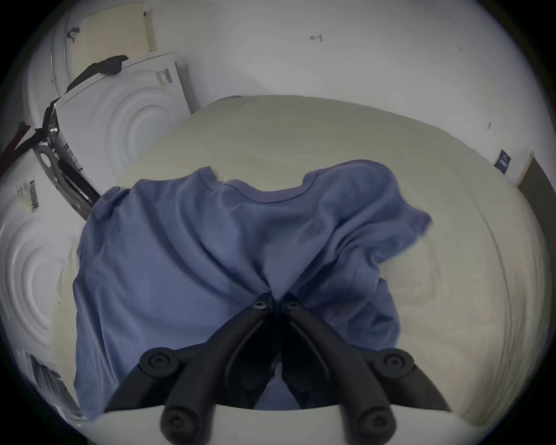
Give me the range from the camera to the point at (303, 325). Answer in cm. Number only.
Answer: 7.0
Give me the range from the camera to the point at (217, 174). Answer in cm. Number only.
Answer: 22.4
Give me the range from the camera to the point at (194, 275). Answer in cm. Number only.
Answer: 13.9
Give me the range from the camera to the point at (356, 328). Answer in cm. Number only.
Answer: 10.4
Give me the range from the camera to the point at (140, 282). Answer in cm. Number only.
Answer: 13.5
Give me the range from the camera to the point at (305, 122). Answer in cm. Number only.
Answer: 33.2
